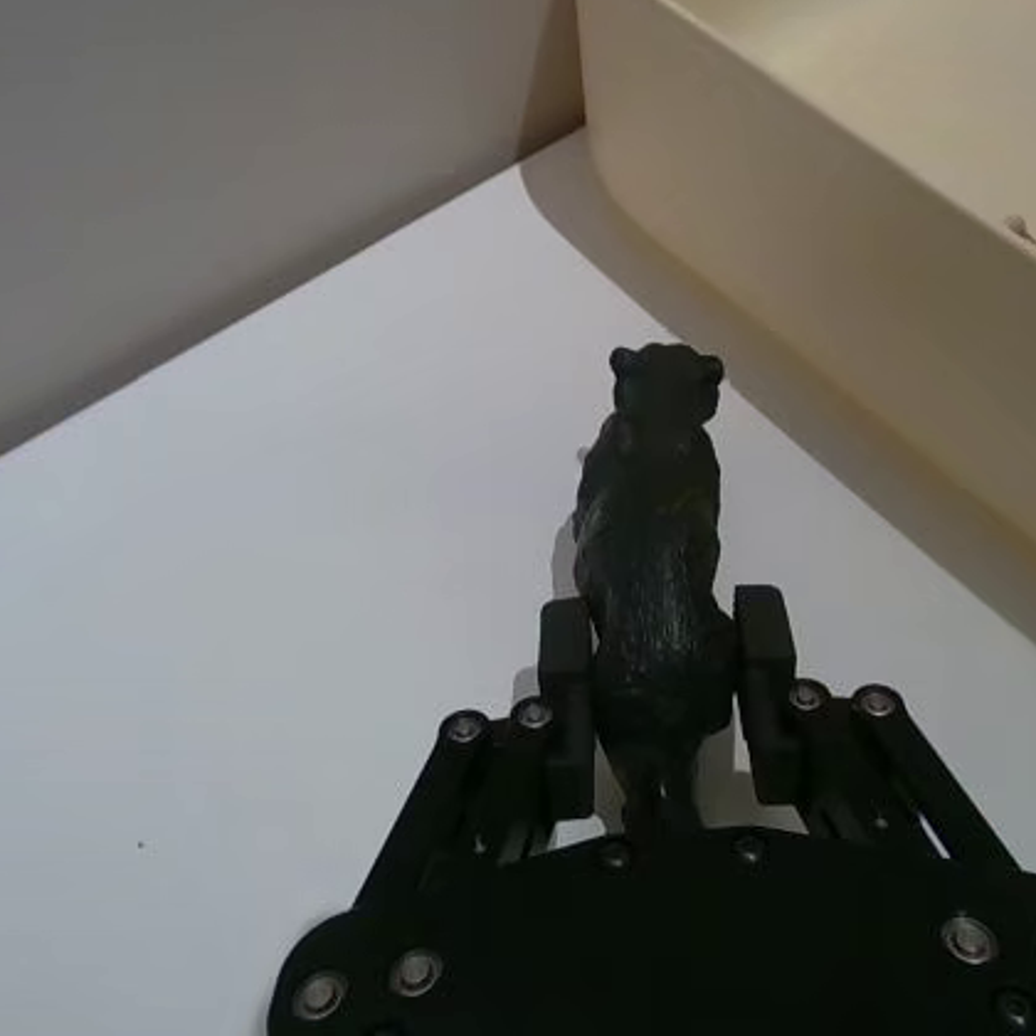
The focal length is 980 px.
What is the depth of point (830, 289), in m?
0.204
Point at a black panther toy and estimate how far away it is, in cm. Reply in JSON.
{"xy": [654, 531], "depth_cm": 16.4}
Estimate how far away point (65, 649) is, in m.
0.190
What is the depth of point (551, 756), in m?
0.149
